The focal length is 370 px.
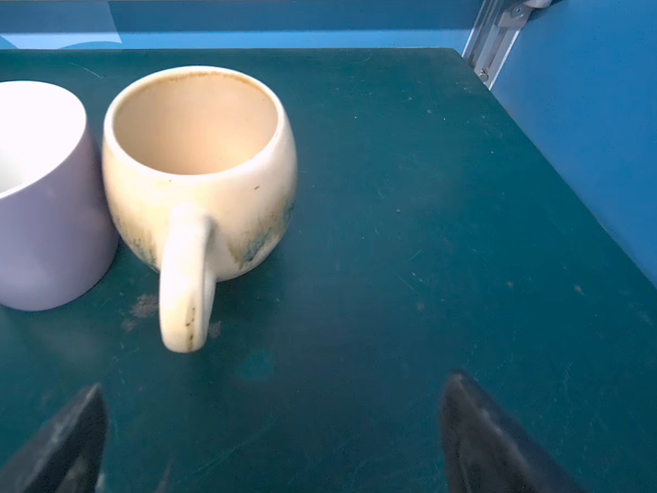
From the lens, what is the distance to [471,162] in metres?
0.31

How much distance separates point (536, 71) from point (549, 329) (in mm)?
277

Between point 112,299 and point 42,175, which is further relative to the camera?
point 112,299

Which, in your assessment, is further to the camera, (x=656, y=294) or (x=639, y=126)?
(x=639, y=126)

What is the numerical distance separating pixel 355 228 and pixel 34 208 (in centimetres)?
18.3

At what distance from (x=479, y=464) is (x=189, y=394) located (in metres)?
0.13

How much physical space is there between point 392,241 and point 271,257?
79 mm

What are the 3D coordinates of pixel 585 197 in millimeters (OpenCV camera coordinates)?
(214, -43, 364)

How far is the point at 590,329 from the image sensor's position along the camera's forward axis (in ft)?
0.78

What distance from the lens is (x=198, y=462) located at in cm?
16.3

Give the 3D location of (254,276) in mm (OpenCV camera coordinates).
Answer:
(-45, 16, 218)

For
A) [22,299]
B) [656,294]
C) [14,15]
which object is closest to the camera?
[22,299]

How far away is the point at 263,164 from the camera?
0.14 metres

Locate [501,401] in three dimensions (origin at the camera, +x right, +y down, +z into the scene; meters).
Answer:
(0.078, 0.066, 0.206)

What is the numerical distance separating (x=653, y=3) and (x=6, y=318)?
1.551 feet

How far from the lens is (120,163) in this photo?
0.439 ft

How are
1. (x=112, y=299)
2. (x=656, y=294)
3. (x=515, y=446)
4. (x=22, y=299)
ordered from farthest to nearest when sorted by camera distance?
(x=656, y=294) → (x=112, y=299) → (x=22, y=299) → (x=515, y=446)

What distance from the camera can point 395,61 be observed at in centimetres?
39.4

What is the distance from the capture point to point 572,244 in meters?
0.27

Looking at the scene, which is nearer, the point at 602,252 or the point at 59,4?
the point at 602,252

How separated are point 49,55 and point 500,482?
1.489 ft

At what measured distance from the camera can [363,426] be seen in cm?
18.6

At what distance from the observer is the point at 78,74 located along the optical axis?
0.30 m
